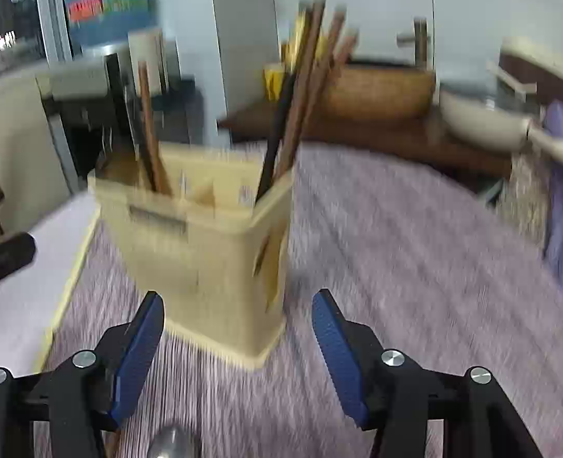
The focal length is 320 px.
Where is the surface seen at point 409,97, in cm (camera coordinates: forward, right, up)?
(69.1, 32.4, 31.2)

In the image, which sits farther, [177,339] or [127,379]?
[177,339]

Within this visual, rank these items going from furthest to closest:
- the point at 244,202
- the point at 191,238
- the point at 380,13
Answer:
the point at 380,13, the point at 244,202, the point at 191,238

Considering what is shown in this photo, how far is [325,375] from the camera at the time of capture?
0.25 m

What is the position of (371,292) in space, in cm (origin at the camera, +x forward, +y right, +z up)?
(32.2, 9.6, -6.6)

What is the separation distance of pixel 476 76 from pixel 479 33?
155 mm

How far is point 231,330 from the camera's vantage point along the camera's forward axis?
0.23 m

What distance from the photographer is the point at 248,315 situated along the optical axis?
0.21 metres

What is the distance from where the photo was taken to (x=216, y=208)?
0.25 meters

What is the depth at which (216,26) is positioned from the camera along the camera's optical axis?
2.473ft

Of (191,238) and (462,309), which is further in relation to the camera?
(462,309)

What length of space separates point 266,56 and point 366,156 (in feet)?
2.21

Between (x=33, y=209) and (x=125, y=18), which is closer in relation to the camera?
(x=125, y=18)

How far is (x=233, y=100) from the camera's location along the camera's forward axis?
919 millimetres

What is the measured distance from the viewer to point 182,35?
0.80 metres

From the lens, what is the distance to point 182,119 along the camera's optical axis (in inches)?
37.35

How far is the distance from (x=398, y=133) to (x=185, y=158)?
61.8 centimetres

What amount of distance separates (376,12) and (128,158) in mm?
1060

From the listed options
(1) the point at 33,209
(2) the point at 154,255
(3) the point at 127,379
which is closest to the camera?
(3) the point at 127,379

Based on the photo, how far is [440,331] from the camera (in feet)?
0.90

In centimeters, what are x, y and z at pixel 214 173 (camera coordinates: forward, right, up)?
(23.6, -5.0, 4.2)

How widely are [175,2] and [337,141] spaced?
2.095ft

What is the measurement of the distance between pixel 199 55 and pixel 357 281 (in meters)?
0.81
